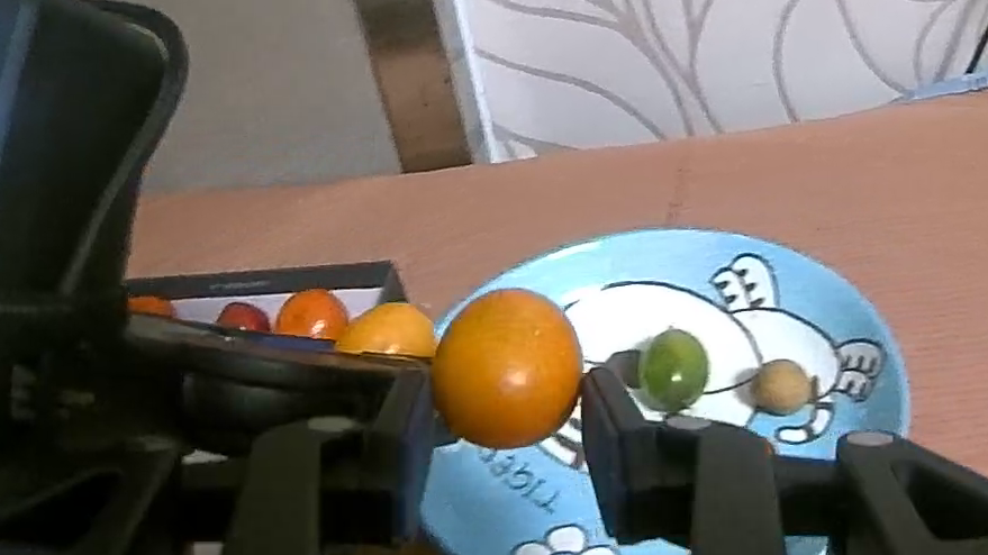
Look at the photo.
Q1. If you trim the photo inward from its right edge, which gets cut off first, the orange at pixel (509, 354) or the green fruit at pixel (671, 369)?
A1. the green fruit

Q2. Which direction, left or right from the camera's perspective, does the orange at pixel (509, 354) travel if someone pushes it directly toward the green fruit at pixel (671, 369)?
A2. right

Q3. Subtracting the camera distance of the orange at pixel (509, 354) from that of the green fruit at pixel (671, 369), is the result negative or positive?
A3. positive

Q4. Suppose a lens blur is added that grows stronger with distance from the camera. Which of the green fruit at pixel (671, 369) or the orange at pixel (509, 354) would be more blurred?
A4. the green fruit

